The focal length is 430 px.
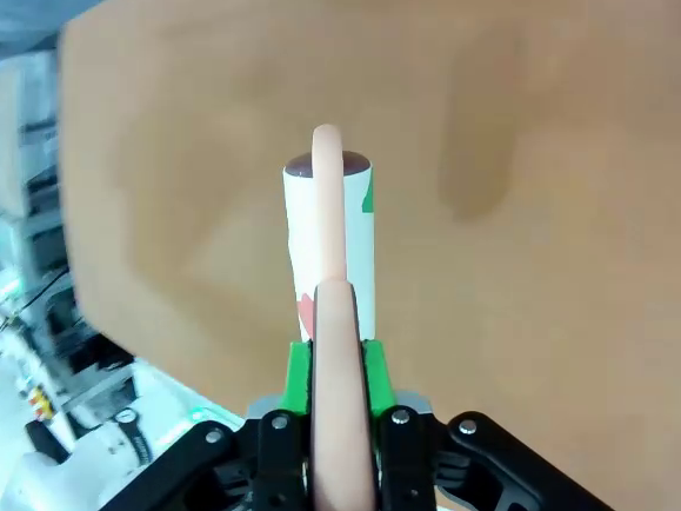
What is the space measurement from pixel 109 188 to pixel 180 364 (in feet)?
0.971

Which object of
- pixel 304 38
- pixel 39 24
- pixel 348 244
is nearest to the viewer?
pixel 348 244

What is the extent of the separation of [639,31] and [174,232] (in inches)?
21.40

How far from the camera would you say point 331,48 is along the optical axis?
34.7 centimetres

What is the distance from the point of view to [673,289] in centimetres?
25.1

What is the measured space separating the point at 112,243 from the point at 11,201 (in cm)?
123.1

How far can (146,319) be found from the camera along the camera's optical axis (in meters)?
0.632

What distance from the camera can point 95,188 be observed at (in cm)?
62.6

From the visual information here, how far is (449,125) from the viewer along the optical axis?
314 mm

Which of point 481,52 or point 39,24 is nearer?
point 481,52

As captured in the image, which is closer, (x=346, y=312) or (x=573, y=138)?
(x=346, y=312)

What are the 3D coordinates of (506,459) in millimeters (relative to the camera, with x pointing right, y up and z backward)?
(42, -51, -93)

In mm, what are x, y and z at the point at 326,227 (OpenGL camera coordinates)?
(-6, 11, -169)

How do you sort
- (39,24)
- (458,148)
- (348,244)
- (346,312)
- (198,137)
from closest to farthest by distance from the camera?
(346,312) → (348,244) → (458,148) → (198,137) → (39,24)

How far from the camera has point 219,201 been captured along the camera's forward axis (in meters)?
0.471

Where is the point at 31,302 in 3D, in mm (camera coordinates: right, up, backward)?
(-1251, -175, -1401)

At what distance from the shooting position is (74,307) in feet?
5.763

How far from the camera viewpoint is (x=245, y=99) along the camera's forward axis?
413mm

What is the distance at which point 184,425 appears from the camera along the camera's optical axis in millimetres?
781

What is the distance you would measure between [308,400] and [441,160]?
24.9 centimetres

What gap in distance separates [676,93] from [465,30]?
164 millimetres

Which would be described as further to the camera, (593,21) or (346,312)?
(593,21)

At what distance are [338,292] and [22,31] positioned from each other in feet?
5.927
